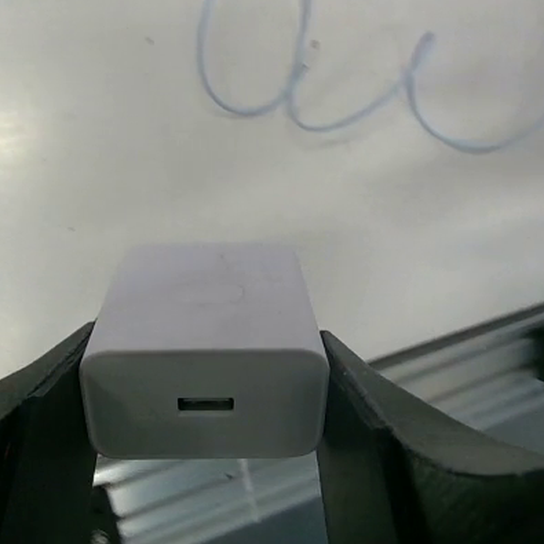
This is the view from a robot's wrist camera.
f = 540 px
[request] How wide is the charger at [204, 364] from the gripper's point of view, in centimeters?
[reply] That'd be about 5 centimeters.
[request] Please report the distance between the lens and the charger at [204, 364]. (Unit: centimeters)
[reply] About 11 centimeters from the camera.
